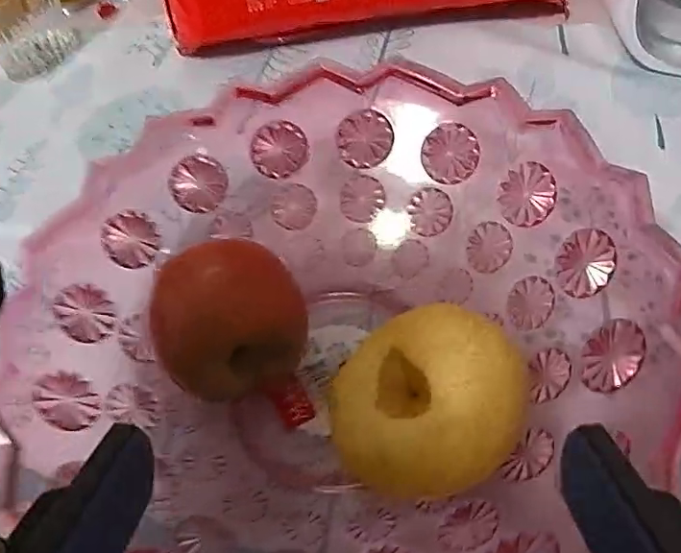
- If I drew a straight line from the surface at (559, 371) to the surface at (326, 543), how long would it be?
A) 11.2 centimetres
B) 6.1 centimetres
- A) 11.2 centimetres
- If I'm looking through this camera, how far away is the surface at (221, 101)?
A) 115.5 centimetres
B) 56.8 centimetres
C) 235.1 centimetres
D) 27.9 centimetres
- D) 27.9 centimetres
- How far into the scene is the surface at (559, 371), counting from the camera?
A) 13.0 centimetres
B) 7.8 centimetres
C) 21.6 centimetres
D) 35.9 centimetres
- C) 21.6 centimetres
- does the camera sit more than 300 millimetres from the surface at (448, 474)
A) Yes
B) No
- B) No
